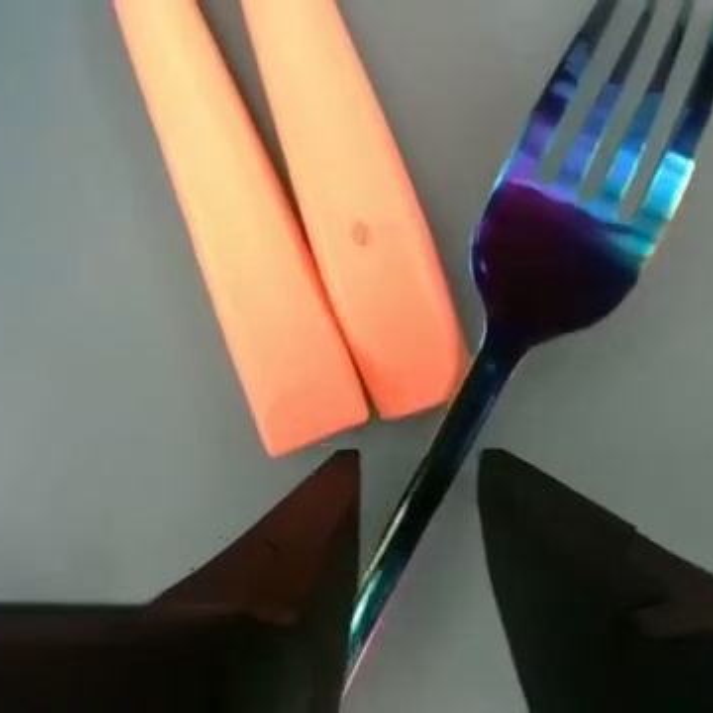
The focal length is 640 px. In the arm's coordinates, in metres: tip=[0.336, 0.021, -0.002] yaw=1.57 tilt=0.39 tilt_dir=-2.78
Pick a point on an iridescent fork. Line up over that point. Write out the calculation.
Iridescent fork: pixel (561, 246)
Going straight down, the gripper lands at: (419, 470)
Gap right in the image ~ 0.023 m
Gap up in the image ~ 0.037 m
Image right, in the arm's axes = (cos(yaw), sin(yaw)) = (cos(1.57), sin(1.57)) = (0.001, 1.000)
Image up, in the arm's axes = (-sin(yaw), cos(yaw)) = (-1.000, 0.001)
Move = gap right * image right + gap up * image up = 0.023 * (0.001, 1.000) + 0.037 * (-1.000, 0.001) = (-0.037, 0.023) m
Goal = tip + move = (0.336, 0.021) + (-0.037, 0.023) = (0.299, 0.044) m
Distance to move = sqrt((-0.037)**2 + 0.023**2) = 0.044 m
Lined up before the move (within 0.02 m)? 0.044 >= 0.02, so no
